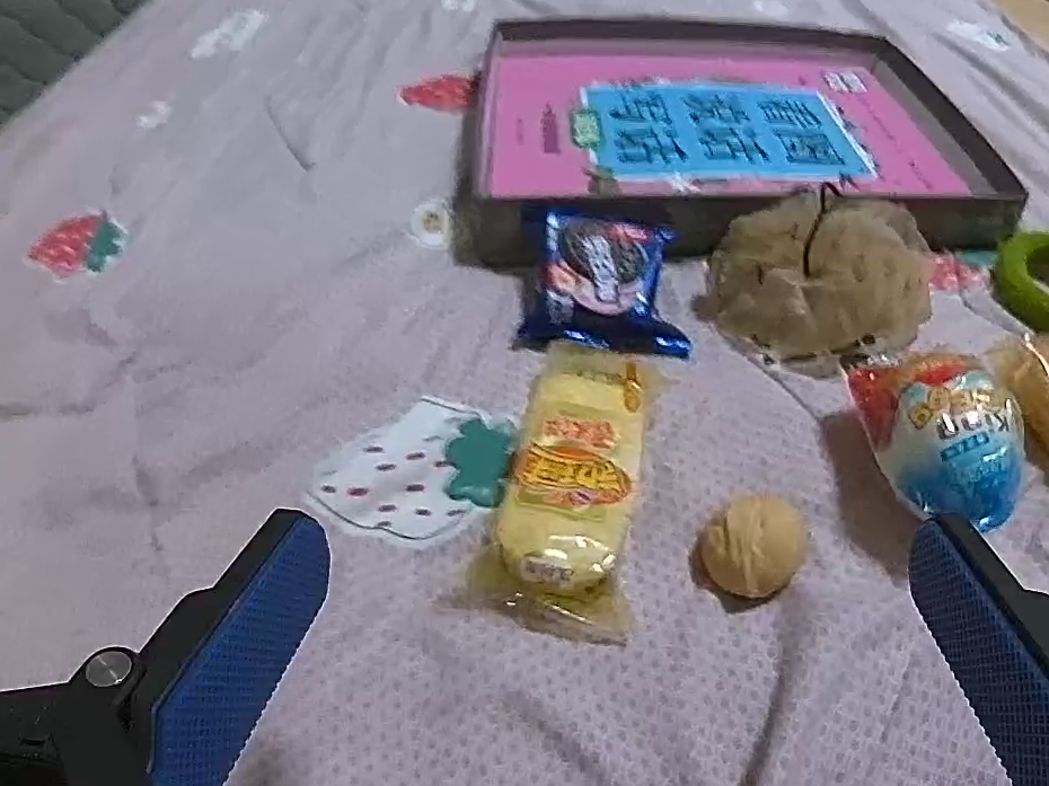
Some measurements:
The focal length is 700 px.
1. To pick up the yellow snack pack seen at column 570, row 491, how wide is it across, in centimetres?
3.9 centimetres.
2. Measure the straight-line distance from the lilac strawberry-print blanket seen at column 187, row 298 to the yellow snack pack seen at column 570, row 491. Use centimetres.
20.9 centimetres.
